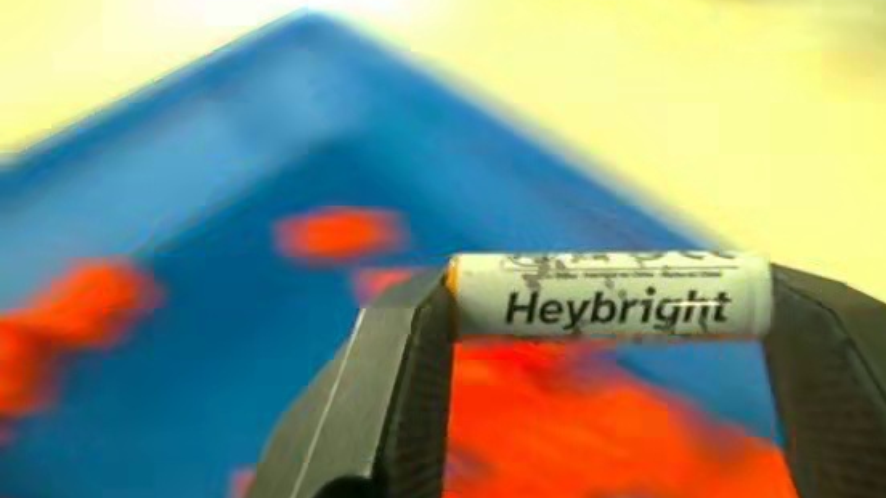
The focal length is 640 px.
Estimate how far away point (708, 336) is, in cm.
9.2
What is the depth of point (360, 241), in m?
0.210
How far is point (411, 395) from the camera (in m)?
0.068
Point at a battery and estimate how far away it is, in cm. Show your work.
Pixel: (626, 296)
Edges: (456, 298), (771, 293)
Span in the image = sqrt((771 - 456)^2 + (298 - 293)^2) = 315 px
Real span: about 4.4 cm
Distance from the camera = focal length * real span / span in the image = 640 * 4.4 / 315 = 8.9 cm
